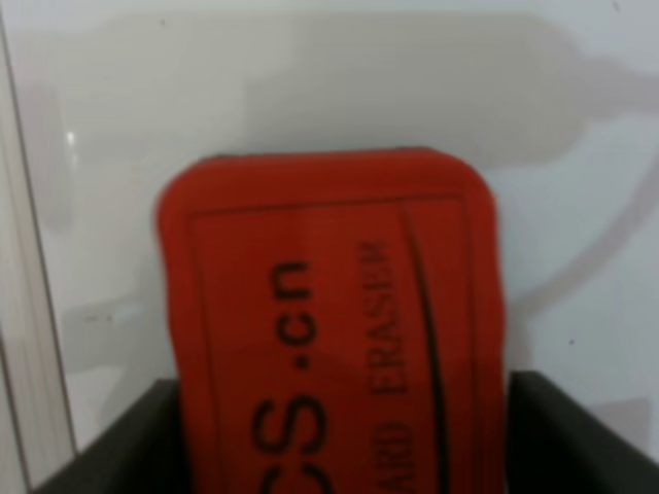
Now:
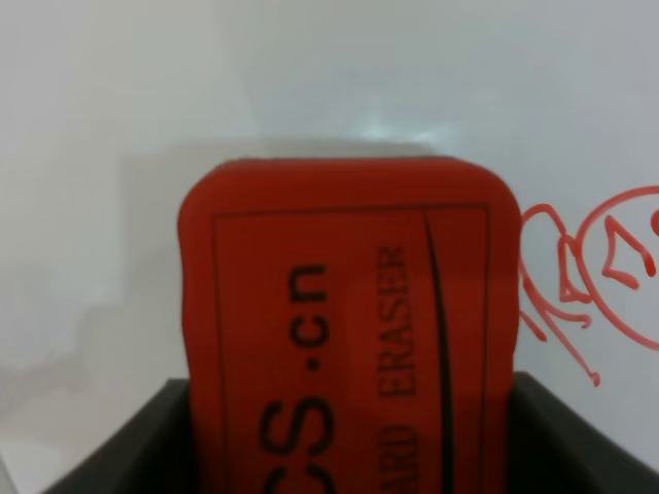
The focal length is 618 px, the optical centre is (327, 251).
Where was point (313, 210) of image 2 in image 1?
moved
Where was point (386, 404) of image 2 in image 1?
moved
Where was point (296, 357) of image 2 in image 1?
moved
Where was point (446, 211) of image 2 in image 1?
moved
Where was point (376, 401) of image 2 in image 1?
moved
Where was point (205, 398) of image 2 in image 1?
on the gripper
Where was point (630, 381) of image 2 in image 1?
out of view
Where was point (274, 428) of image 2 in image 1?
moved
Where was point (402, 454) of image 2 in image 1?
moved
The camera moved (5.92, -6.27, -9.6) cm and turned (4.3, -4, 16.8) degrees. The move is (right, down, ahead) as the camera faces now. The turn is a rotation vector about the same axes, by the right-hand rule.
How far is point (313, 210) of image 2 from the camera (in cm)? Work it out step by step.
Same point in image 1: it moved, so can't triangulate
Depth by eye ≈ 9.7 cm
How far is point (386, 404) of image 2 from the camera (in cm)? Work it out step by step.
Same point in image 1: it moved, so can't triangulate
Depth by eye ≈ 10.1 cm
